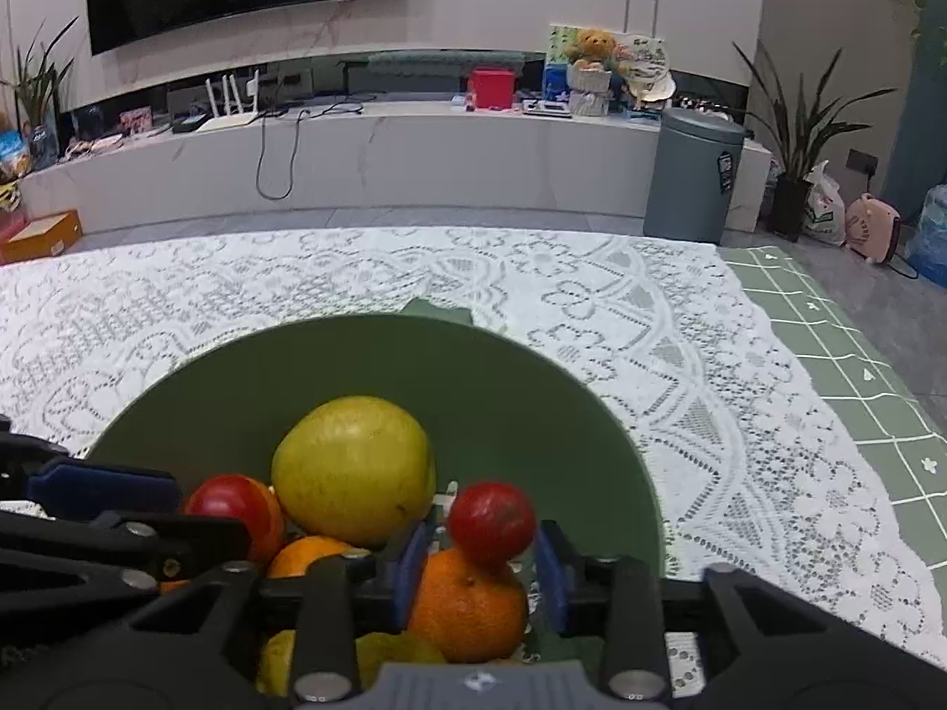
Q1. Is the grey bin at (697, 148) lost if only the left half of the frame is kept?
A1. Yes.

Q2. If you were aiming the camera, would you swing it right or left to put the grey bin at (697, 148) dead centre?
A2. Right.

